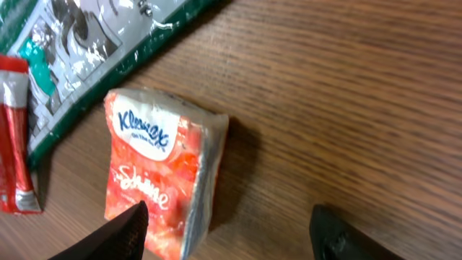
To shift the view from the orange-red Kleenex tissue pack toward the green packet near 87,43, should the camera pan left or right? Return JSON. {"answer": "left"}
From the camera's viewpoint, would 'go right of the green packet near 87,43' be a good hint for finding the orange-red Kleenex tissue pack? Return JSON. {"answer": "yes"}
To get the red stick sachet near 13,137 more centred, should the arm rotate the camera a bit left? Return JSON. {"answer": "yes"}
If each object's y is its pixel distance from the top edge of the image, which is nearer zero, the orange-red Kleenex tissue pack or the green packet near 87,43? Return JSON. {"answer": "the green packet"}
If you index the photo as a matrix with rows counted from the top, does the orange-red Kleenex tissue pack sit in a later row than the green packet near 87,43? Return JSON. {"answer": "yes"}
